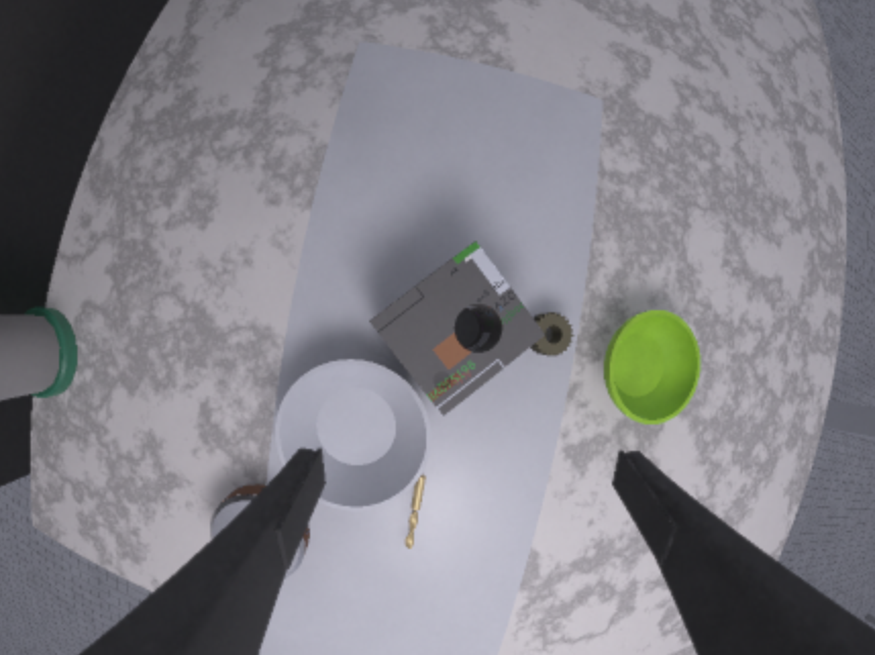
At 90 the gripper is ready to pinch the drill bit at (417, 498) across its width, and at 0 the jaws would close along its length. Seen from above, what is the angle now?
Around 81 degrees
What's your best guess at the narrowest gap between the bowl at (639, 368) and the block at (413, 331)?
Around 7.6 cm
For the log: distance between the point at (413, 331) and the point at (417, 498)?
Around 15.8 cm
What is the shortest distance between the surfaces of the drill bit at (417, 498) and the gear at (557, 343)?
Around 14.0 cm
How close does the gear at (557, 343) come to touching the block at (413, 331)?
Around 0.9 cm
